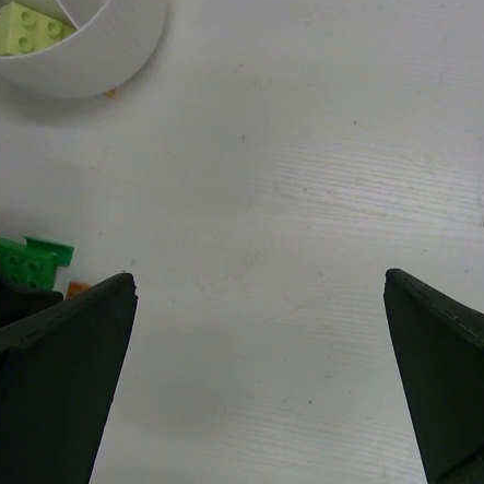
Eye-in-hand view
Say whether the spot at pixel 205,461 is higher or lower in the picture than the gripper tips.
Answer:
lower
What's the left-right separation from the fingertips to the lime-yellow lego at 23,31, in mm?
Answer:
149 mm to the left
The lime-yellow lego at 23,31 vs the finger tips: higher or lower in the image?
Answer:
higher
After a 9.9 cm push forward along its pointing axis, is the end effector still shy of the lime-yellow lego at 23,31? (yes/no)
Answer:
yes
